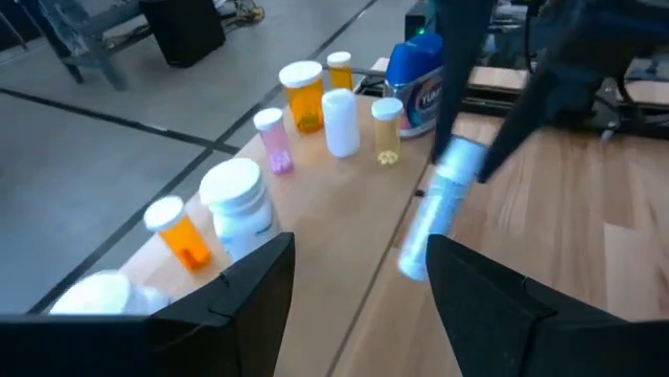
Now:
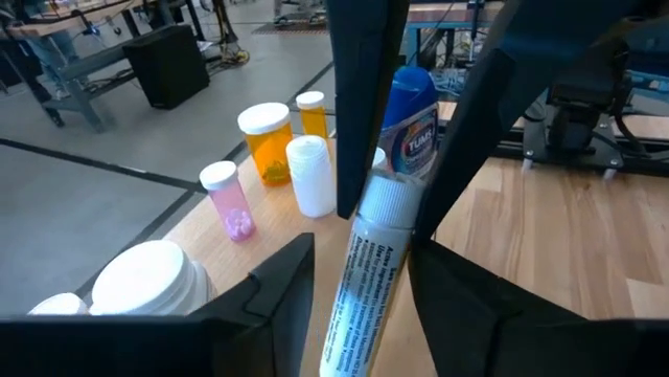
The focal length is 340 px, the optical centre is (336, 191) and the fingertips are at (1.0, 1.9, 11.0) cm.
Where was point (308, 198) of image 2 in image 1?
[338, 141]
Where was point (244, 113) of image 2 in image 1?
[284, 69]
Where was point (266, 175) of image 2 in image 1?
[300, 123]
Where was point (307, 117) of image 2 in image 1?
[336, 74]
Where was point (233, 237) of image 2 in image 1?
[276, 171]
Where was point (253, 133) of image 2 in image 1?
[292, 86]
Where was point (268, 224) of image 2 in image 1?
[302, 162]
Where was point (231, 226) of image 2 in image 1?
[275, 162]
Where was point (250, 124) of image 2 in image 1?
[290, 78]
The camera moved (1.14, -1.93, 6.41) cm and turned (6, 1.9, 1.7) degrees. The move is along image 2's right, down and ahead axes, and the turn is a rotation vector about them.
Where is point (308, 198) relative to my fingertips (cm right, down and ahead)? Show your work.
Same point in image 1: (338, 141)
Lens distortion: small
Corrected for the turn = (338, 141) rotated by (-6, -1.9, -1.7) degrees = (326, 177)
Shift in y = 177 - 198 = -21 px
Pixels from centre = 177 - 191 = -14 px
Depth = (focal length * move down - pixels from centre * move ahead) / shift = (340 * (-1.93) - (-14) * 6.41) / (-21) = (-656.2 - (-89.74)) / (-21) = -566.46 / (-21) = 27.0 cm
Right of the camera = (x - centre x) * depth / focal length = (308 - 336) * 27.0 / 340 = -2.2 cm
Down from the camera = (y - centre y) * depth / focal length = (198 - 191) * 27.0 / 340 = 0.6 cm
Offset = (right, down, depth) - fingertips = (-2.2, 0.6, 27.0) - (1.0, 1.9, 11.0) = (-3.2, -1.3, 16.0) cm
Between the fingers? no
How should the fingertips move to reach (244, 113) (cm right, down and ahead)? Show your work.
Same point in image 1: (284, 69)
Lens distortion: small
Corrected for the turn = (284, 69) rotated by (-6, -1.9, -1.7) degrees = (271, 109)
Shift in x = 271 - 244 = 27 px
Pixels from centre = 271 - 336 = -65 px
Depth = (focal length * move right - pixels from centre * move ahead) / shift = (340 * 1.14 - (-65) * 6.41) / 27 = (387.6 - (-416.65)) / 27 = 804.25 / 27 = 29.8 cm
Right of the camera = (x - centre x) * depth / focal length = (244 - 336) * 29.8 / 340 = -8.1 cm
Down from the camera = (y - centre y) * depth / focal length = (113 - 191) * 29.8 / 340 = -6.8 cm
Offset = (right, down, depth) - fingertips = (-8.1, -6.8, 29.8) - (1.0, 1.9, 11.0) = (-9.1, -8.7, 18.8) cm
Between the fingers? no
